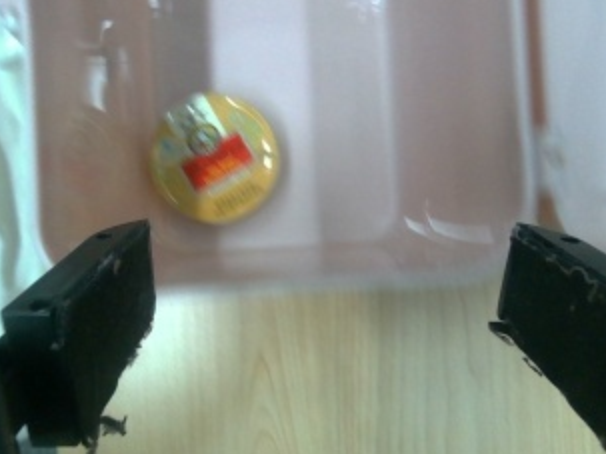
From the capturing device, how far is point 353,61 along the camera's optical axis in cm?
26.2

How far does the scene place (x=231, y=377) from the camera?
0.858 ft

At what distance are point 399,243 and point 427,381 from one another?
0.09 metres

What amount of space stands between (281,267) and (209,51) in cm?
13.6

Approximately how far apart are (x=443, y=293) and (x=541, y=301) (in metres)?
0.19

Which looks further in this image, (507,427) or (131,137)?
(507,427)

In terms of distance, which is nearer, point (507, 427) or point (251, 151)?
point (251, 151)

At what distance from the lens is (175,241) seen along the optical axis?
0.26m

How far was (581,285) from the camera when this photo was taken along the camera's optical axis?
0.247ft

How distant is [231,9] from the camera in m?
0.26

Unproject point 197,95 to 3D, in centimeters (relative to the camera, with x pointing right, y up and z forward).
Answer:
(-6.2, 7.8, 25.2)

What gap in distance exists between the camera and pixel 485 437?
27.3 centimetres

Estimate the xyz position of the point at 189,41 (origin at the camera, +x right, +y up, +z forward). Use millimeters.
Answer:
(-68, 111, 255)

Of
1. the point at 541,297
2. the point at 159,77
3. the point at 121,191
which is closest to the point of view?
the point at 541,297

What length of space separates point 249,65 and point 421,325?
0.19 m

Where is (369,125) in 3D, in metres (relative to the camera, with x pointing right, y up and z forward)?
(0.039, 0.061, 0.263)

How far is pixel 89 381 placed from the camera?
0.224 ft

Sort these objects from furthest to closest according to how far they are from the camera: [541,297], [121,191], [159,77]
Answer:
[159,77]
[121,191]
[541,297]

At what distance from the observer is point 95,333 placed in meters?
0.07

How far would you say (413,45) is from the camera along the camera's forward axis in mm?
263

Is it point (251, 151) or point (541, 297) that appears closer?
point (541, 297)

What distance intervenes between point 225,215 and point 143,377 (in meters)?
0.11

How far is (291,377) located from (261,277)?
0.06 meters
